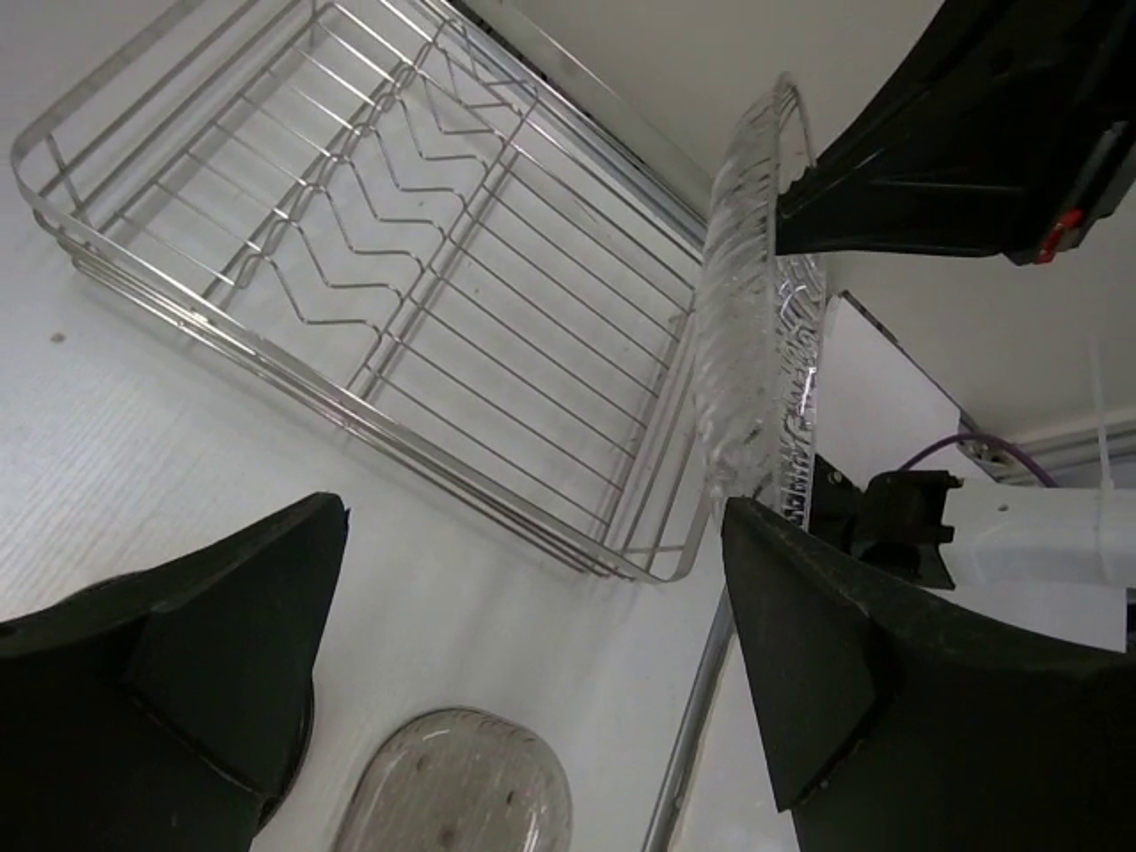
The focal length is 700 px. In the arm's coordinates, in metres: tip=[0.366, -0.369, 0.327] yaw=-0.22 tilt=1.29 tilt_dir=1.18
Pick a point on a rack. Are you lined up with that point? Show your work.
Rack: pixel (361, 205)
Spot straight below the gripper: (276, 622)
Gap right in the image ≈ 0.014 m
Gap up in the image ≈ 0.290 m
Image right, in the arm's axes = (cos(yaw), sin(yaw)) = (cos(-0.22), sin(-0.22)) = (0.976, -0.218)
Image up, in the arm's axes = (-sin(yaw), cos(yaw)) = (0.218, 0.976)
Move = gap right × image right + gap up × image up = 0.014 × (0.976, -0.218) + 0.290 × (0.218, 0.976) = (0.077, 0.280) m
Goal = tip + move = (0.366, -0.369) + (0.077, 0.280) = (0.443, -0.089) m
Length of the move = √(0.077² + 0.280²) = 0.290 m
Lined up (within 0.02 m)? 0.290 ≥ 0.02, so no
